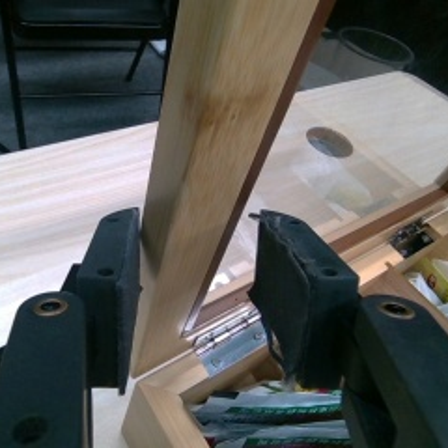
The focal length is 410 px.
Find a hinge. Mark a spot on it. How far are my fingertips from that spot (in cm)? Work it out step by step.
Where the fingertips would meet: at (200, 250), depth ≈ 11.4 cm
Hinge: at (230, 340), depth ≈ 17.3 cm
Forward = object depth - fingertip depth = 17.3 - 11.4 = 5.9 cm
Right of the fingertips ≈ 1.8 cm
Down from the fingertips ≈ 4.2 cm
Straight-line distance = √(forward² + right² + down²) = √(5.9² + 1.8² + 4.2²) = 7.5 cm
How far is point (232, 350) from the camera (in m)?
0.171
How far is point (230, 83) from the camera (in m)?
0.067
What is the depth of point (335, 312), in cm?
7.3
